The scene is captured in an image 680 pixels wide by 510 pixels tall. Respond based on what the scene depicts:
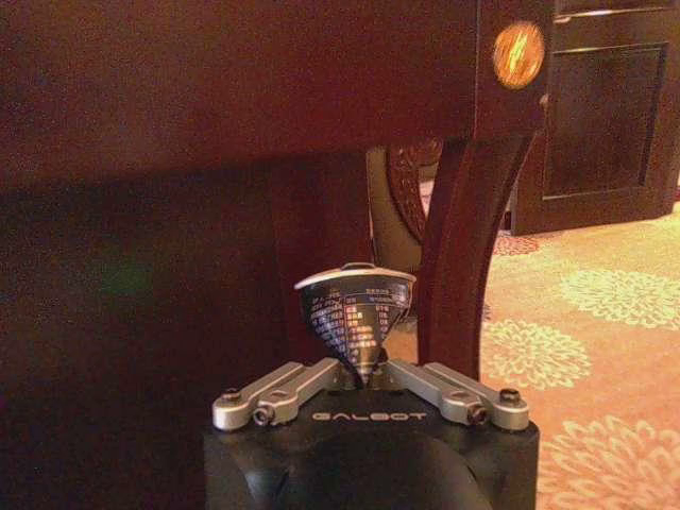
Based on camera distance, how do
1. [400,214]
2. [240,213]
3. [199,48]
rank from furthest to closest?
[400,214]
[240,213]
[199,48]

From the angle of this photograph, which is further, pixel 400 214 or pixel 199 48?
pixel 400 214

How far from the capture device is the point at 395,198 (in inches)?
47.10

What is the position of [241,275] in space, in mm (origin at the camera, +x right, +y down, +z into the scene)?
(-164, 32, 725)

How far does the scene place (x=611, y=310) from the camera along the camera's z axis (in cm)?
129.8

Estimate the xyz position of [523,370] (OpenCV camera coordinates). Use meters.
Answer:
(0.481, 0.292, 1.066)

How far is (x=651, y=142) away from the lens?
1.939 metres

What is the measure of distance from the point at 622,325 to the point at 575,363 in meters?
0.276

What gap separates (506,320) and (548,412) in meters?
0.407

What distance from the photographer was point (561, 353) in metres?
1.119

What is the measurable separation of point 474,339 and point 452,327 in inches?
1.47

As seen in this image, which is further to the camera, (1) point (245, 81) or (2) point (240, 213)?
(2) point (240, 213)

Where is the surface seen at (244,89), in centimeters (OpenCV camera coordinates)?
(-5.8, -10.6, 26.2)

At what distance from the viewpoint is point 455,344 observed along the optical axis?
475mm

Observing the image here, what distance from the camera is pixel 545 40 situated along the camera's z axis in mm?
314

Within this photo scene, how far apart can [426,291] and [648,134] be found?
2095 mm

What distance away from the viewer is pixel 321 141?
11.24 inches

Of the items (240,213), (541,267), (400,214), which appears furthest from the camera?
(541,267)

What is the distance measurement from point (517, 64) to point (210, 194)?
0.487 metres

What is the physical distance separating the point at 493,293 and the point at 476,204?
117.6 cm

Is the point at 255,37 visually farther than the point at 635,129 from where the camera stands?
No

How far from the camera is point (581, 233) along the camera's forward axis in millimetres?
1959

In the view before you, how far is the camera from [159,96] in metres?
0.249
